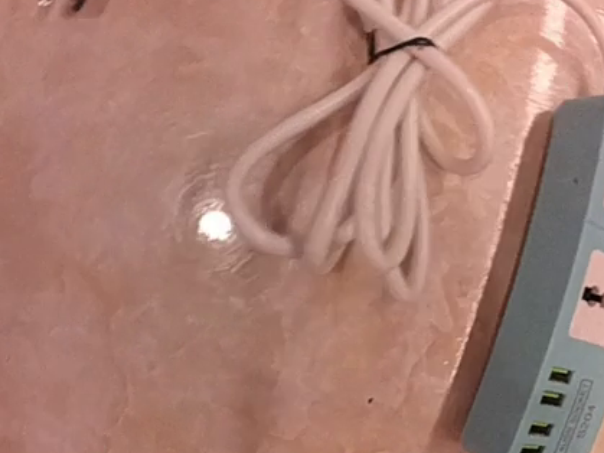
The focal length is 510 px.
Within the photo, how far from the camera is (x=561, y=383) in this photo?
169 mm

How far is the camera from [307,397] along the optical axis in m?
0.21

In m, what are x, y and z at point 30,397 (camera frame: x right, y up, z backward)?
(-0.129, -0.079, -0.209)

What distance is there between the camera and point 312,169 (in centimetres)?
20.9

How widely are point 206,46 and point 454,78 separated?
0.11 meters

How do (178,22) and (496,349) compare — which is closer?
(496,349)

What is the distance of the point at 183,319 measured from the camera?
0.21 m

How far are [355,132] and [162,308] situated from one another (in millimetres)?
110

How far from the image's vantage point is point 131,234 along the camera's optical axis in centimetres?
21.0

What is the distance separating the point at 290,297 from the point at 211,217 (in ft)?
0.15

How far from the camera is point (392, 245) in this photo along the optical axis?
0.18 meters

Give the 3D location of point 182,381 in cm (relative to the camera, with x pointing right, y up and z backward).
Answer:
(-5.2, -6.6, -20.8)

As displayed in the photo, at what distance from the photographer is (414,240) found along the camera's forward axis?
0.20 meters

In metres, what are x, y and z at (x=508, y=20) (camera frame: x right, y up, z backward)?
(0.094, 0.095, -0.209)

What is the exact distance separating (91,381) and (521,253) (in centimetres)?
19.9

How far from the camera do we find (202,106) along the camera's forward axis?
0.21 m

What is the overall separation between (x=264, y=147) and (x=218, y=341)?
0.08m

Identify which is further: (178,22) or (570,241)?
(178,22)

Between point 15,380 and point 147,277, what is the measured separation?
0.288ft

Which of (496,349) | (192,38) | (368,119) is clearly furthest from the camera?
(192,38)

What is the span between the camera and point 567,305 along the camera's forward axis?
0.17 meters

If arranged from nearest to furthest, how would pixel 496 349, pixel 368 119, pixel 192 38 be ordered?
1. pixel 368 119
2. pixel 496 349
3. pixel 192 38

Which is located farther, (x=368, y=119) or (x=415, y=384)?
(x=415, y=384)
